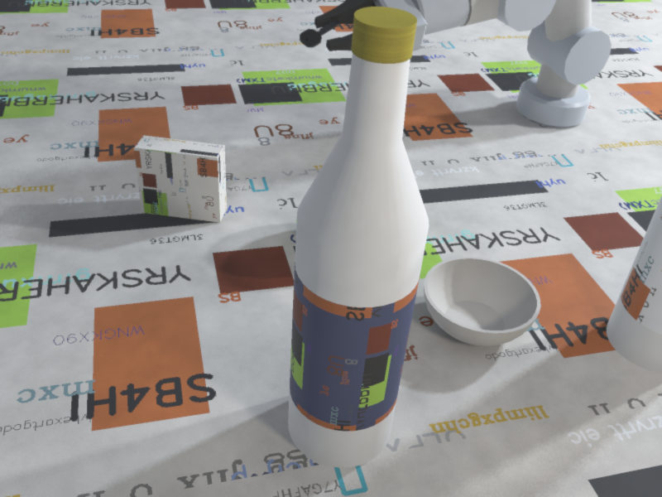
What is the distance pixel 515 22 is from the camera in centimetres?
78.4

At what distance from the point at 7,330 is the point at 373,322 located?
333 millimetres

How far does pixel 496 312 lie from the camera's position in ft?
2.007

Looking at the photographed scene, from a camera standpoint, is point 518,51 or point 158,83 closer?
point 158,83

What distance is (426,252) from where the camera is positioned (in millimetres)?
683

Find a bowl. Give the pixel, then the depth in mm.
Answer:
(481, 300), 622 mm

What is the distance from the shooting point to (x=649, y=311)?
0.548 meters

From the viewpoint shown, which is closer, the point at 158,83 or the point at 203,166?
the point at 203,166

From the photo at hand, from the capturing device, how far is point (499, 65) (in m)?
1.081

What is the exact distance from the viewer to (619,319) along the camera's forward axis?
1.908 ft

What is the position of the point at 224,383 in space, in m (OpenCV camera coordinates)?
(-0.082, 0.104, 0.531)

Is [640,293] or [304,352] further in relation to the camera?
[640,293]

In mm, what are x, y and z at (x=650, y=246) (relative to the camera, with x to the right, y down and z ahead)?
(249, -2, 535)

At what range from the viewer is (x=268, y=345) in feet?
1.859

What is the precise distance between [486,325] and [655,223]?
159mm

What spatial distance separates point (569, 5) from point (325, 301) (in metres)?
0.617

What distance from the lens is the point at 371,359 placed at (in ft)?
1.364

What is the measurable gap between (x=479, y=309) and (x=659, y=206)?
0.561 feet

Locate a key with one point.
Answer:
[314, 36]
